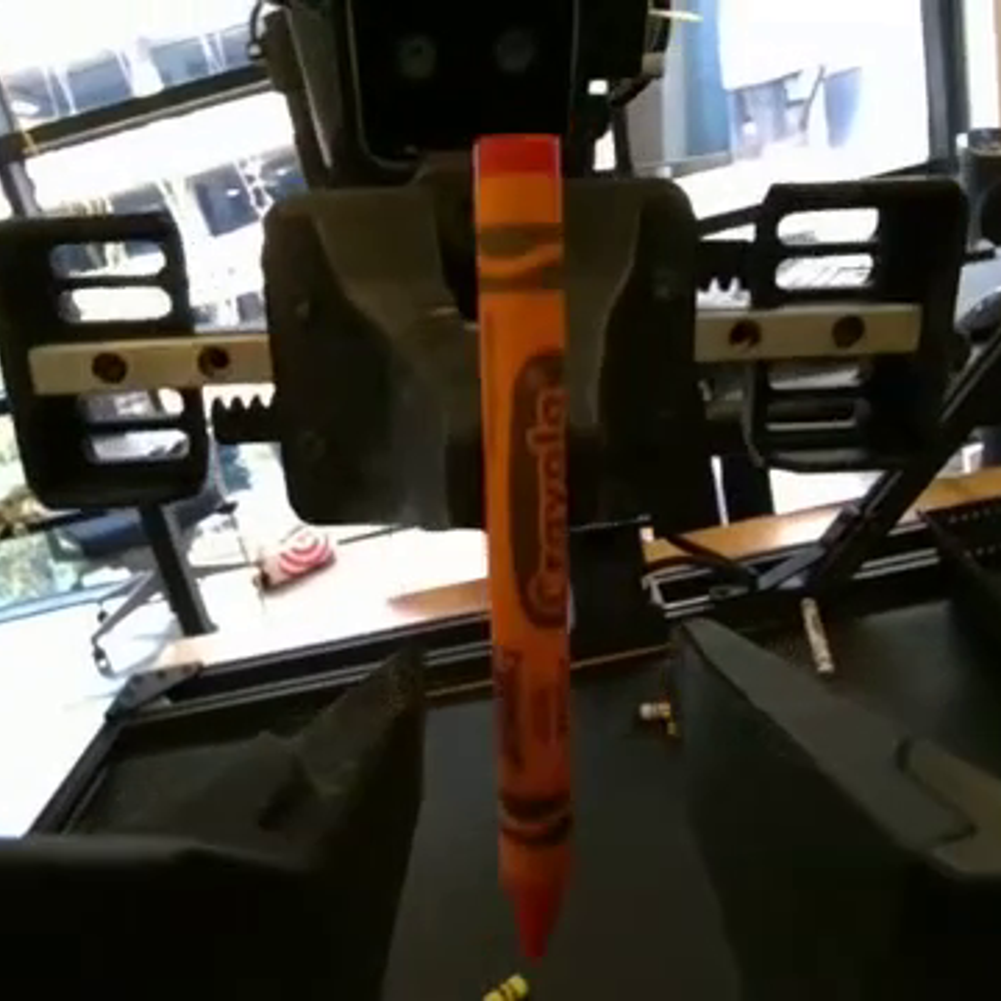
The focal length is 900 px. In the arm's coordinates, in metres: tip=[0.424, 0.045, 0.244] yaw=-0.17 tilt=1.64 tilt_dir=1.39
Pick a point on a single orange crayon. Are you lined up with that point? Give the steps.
Single orange crayon: at (518, 557)
Where the gripper would land if lowered straight down: (528, 666)
Offset right in the image ≈ 0.002 m
Offset up in the image ≈ -0.009 m (measured in the arm's xy plane; from this camera angle, the point appears above the landing spot)
Image right, in the arm's axes = (cos(yaw), sin(yaw)) = (cos(-0.17), sin(-0.17)) = (0.986, -0.169)
Image up, in the arm's axes = (-sin(yaw), cos(yaw)) = (0.169, 0.986)
Move = offset right · image right + offset up · image up = 0.002 · (0.986, -0.169) + (-0.009) · (0.169, 0.986) = (0.000, -0.009) m
Target = tip + move = (0.424, 0.045) + (0.000, -0.009) = (0.424, 0.036) m
Distance to move = √(0.000² + (-0.009)²) = 0.009 m
Lined up (within 0.02 m)? 0.009 < 0.02, so yes
